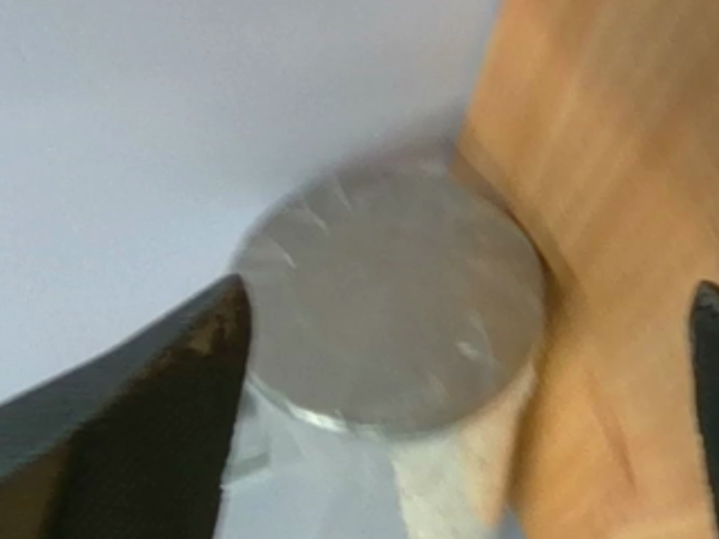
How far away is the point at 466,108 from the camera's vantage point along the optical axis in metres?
0.23

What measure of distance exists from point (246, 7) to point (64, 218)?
0.07 m

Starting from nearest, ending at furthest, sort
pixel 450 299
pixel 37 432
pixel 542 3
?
pixel 37 432 → pixel 542 3 → pixel 450 299

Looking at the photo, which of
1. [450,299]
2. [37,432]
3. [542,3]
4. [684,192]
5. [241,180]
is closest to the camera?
[37,432]

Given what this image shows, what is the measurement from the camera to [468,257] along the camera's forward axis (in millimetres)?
205

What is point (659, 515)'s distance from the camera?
0.20 meters

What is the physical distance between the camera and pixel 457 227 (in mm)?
209

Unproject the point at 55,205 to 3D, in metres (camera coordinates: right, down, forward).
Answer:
(-0.061, -0.013, 0.204)

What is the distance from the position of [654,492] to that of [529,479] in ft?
0.25

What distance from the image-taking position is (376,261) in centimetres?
20.4

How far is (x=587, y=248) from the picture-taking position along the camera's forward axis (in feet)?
0.64

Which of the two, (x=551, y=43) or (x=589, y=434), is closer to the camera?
(x=551, y=43)

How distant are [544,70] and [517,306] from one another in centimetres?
4.9

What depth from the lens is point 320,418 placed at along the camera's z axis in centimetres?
18.7

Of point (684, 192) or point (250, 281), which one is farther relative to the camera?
point (250, 281)

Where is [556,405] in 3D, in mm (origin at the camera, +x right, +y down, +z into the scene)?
(49, 33, 239)

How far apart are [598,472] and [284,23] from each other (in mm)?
128

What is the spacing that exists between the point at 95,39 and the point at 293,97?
0.154ft

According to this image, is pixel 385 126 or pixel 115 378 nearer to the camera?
pixel 115 378

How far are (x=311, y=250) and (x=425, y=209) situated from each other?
0.087ft

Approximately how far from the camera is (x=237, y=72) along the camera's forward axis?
185 mm

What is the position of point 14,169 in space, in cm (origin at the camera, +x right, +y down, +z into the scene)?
(-6.3, -1.9, 18.8)

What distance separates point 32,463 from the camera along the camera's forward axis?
8.6 cm
